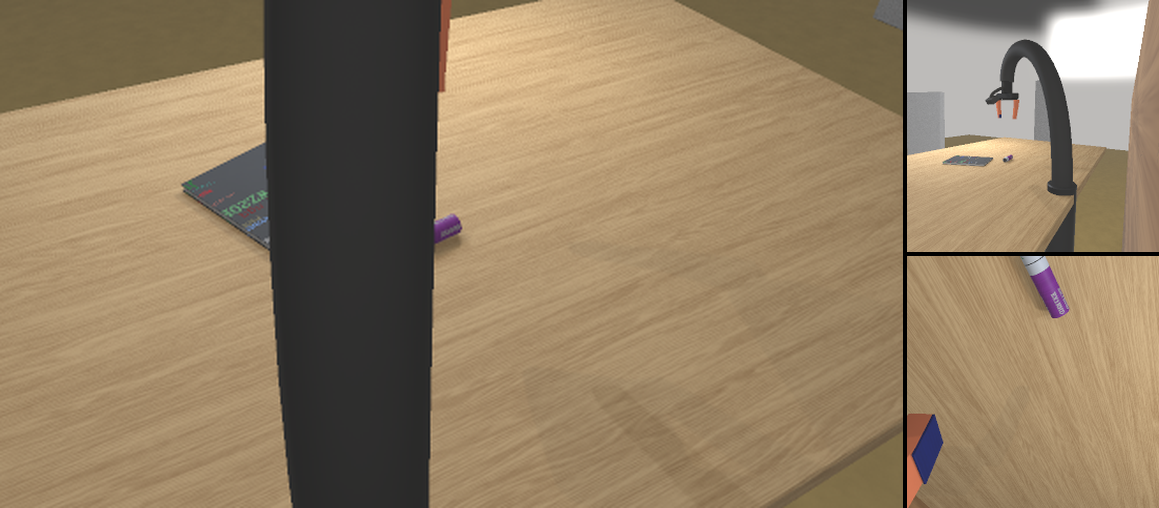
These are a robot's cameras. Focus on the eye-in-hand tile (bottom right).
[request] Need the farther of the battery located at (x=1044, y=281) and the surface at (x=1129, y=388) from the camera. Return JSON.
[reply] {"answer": "surface at (x=1129, y=388)"}
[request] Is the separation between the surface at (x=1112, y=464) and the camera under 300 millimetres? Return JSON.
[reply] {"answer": false}
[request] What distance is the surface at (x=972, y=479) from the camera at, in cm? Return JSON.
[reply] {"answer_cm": 49.3}
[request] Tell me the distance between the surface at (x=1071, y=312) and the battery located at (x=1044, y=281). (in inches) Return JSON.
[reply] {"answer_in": 2.1}
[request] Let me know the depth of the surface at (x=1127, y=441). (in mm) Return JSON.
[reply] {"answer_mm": 408}
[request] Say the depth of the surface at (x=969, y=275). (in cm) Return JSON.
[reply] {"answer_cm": 26.0}
